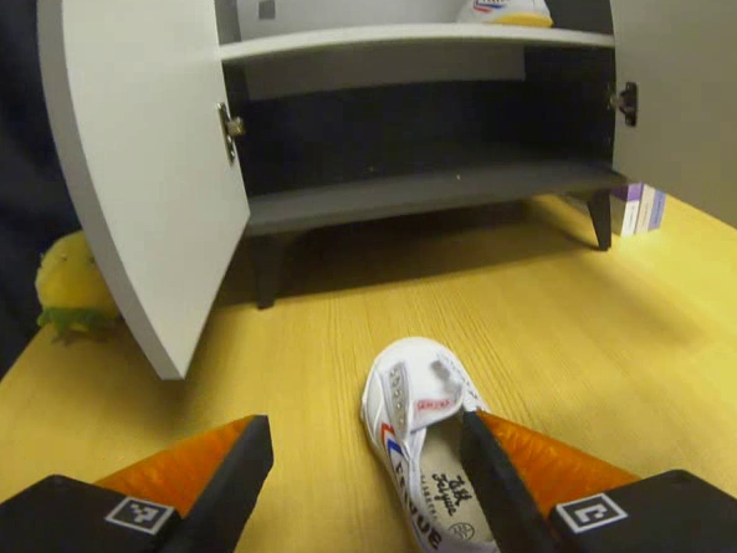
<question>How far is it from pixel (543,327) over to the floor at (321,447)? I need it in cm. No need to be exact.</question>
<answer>Around 26 cm</answer>
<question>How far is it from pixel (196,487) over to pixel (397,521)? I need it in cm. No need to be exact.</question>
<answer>Around 20 cm</answer>
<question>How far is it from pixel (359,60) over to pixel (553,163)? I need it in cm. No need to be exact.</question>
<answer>Around 35 cm</answer>
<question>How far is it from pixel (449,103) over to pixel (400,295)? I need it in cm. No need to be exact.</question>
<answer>Around 40 cm</answer>
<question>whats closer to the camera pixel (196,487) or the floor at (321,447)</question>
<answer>Pixel (196,487)</answer>
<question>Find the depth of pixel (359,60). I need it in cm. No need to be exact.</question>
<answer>Around 55 cm</answer>
